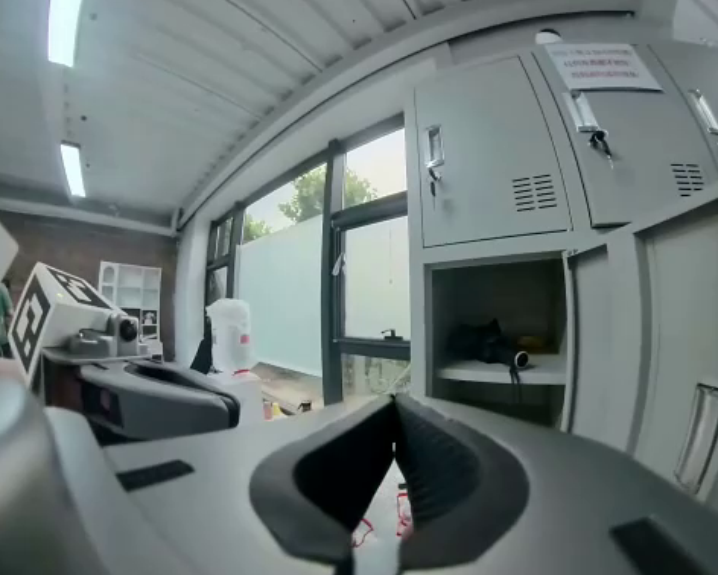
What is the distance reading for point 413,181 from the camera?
43.8cm

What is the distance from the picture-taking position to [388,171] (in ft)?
4.540

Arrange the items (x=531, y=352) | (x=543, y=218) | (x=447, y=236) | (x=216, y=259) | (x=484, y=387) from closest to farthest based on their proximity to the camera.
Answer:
(x=543, y=218) < (x=447, y=236) < (x=531, y=352) < (x=484, y=387) < (x=216, y=259)

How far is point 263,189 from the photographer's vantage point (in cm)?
238.4

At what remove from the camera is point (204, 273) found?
3247 millimetres

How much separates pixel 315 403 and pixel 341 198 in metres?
1.562

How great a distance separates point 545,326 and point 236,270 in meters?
2.896

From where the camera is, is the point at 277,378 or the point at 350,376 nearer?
the point at 350,376

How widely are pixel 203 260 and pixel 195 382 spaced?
3.842m

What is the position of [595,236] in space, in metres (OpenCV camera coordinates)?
(0.348, -0.077, 0.231)

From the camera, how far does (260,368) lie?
2.265 meters

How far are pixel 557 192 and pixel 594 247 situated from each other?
0.128 meters

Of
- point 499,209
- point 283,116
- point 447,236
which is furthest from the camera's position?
point 283,116

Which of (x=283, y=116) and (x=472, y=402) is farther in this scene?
(x=283, y=116)

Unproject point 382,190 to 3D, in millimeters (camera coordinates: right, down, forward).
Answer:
(140, -619, 1401)

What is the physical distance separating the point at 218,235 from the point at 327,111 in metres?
2.749

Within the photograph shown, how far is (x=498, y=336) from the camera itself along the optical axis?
1.431 ft

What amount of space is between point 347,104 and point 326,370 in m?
1.742

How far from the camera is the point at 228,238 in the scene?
297.0 centimetres

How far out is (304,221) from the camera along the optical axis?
6.059 feet

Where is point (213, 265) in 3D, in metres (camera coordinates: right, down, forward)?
(-2.118, -0.311, 3.144)

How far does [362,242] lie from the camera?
4.660ft

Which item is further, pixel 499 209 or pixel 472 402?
pixel 472 402
